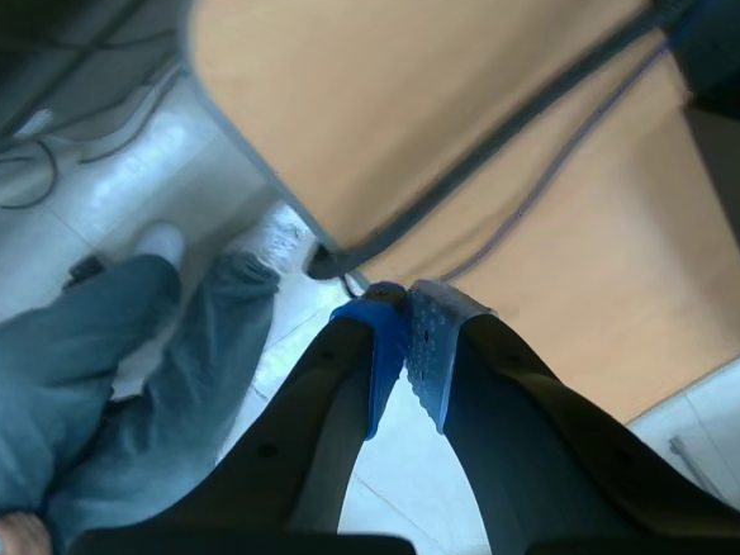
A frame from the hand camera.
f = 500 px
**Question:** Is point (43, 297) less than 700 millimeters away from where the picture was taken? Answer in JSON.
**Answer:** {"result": false}

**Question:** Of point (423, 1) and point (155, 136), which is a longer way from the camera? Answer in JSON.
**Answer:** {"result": "point (155, 136)"}

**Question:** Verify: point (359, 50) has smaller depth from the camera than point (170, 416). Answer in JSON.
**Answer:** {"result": true}

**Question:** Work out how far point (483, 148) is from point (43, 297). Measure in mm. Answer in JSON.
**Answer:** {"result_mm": 1197}

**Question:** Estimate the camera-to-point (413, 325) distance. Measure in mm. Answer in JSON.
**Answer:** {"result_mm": 127}

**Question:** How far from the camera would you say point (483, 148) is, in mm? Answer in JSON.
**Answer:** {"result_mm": 292}

